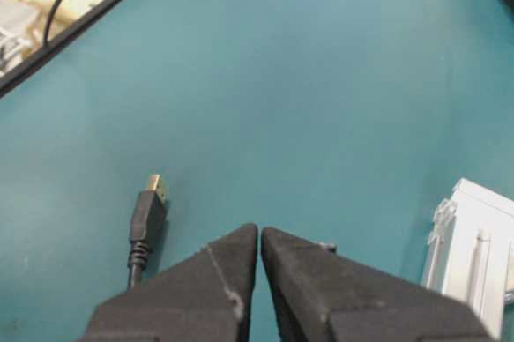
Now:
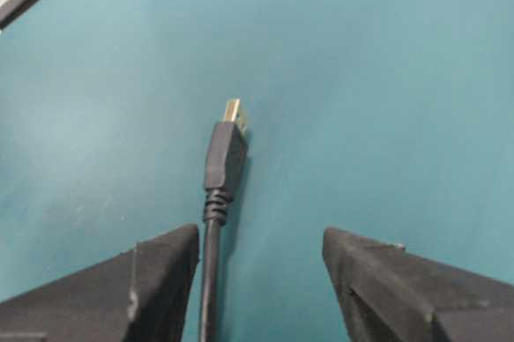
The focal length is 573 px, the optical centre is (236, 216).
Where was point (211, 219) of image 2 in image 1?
[134, 264]
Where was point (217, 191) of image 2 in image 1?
[139, 243]
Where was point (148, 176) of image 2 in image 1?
[84, 234]
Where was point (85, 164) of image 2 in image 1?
[31, 224]
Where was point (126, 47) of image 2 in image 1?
[69, 136]
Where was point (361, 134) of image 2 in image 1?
[257, 204]
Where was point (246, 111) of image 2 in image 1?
[165, 185]
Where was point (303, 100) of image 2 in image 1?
[212, 178]
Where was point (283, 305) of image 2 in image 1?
hidden
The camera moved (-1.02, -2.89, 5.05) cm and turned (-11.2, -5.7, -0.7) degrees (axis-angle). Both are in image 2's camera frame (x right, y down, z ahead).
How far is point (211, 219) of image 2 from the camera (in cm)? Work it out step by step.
Match in image 1: (134, 264)
Lens distortion: small
Corrected for the turn = (134, 264) rotated by (11.2, 5.7, 0.7) degrees = (192, 151)
Disparity in y = 151 - 219 = -68 px
Pixels from centre = 151 - 216 = -65 px
Depth = (focal length * move down - pixels from centre * move ahead) / disparity = (573 * (-2.89) - (-65) * 5.05) / (-68) = (-1655.97 - (-328.25)) / (-68) = -1327.72 / (-68) = 19.5 cm
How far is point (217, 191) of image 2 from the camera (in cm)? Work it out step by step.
Match in image 1: (139, 243)
Lens distortion: small
Corrected for the turn = (139, 243) rotated by (11.2, 5.7, 0.7) degrees = (197, 130)
Disparity in y = 130 - 191 = -61 px
Pixels from centre = 130 - 216 = -86 px
Depth = (focal length * move down - pixels from centre * move ahead) / disparity = (573 * (-2.89) - (-86) * 5.05) / (-61) = (-1655.97 - (-434.3)) / (-61) = -1221.67 / (-61) = 20.0 cm
